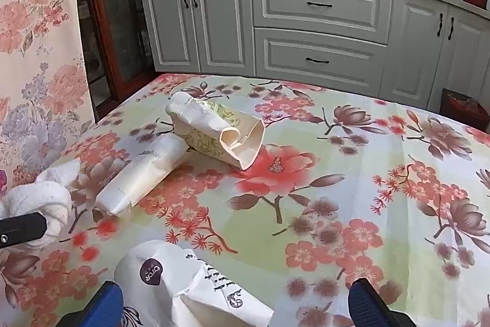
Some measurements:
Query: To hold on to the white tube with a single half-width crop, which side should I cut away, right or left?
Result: right
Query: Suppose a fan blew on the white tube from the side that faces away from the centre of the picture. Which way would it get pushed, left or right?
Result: right
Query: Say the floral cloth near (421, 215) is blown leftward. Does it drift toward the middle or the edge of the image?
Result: the middle
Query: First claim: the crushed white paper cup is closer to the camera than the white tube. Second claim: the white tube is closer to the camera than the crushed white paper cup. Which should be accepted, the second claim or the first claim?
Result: the first claim
